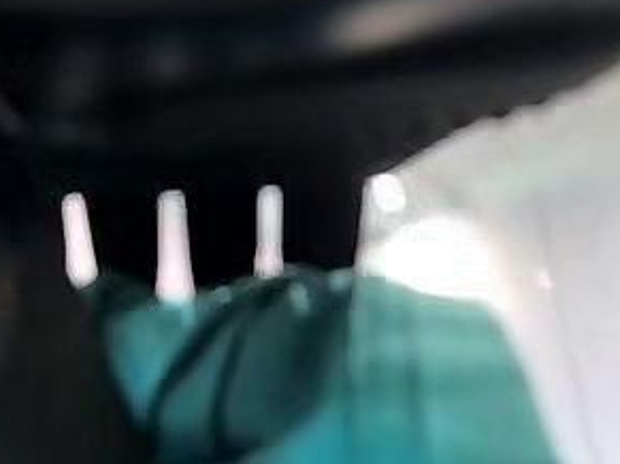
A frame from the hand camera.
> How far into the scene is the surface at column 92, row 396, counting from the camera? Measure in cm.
Around 6.4 cm
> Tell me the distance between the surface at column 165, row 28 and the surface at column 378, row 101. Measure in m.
Around 0.022 m
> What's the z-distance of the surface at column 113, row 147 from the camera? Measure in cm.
Around 6.5 cm
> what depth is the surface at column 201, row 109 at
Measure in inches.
Around 2.4 in
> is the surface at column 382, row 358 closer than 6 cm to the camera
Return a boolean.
False
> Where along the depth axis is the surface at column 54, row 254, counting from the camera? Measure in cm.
Around 6.1 cm
